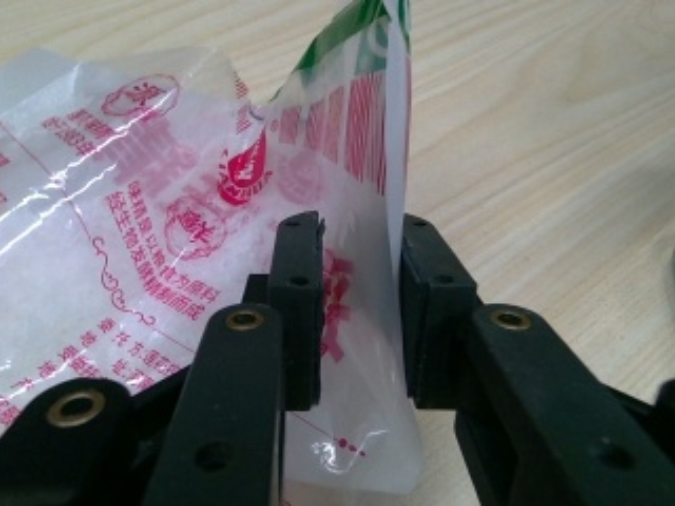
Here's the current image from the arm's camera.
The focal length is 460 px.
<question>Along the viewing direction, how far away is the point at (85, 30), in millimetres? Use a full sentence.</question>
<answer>The point at (85, 30) has a depth from the camera of 176 millimetres.</answer>
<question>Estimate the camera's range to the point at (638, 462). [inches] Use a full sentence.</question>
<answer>From the viewpoint of this photo, the point at (638, 462) is 1.9 inches away.</answer>
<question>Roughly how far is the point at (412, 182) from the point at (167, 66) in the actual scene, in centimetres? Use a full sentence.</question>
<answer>The actual distance between the point at (412, 182) and the point at (167, 66) is close to 10.1 centimetres.</answer>
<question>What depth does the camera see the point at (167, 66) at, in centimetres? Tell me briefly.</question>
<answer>The point at (167, 66) sits 16.8 centimetres from the camera.</answer>
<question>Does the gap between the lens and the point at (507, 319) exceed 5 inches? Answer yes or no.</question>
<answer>No.</answer>
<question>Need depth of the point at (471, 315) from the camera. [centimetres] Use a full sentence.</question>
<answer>The camera is separated from the point at (471, 315) by 7.5 centimetres.</answer>
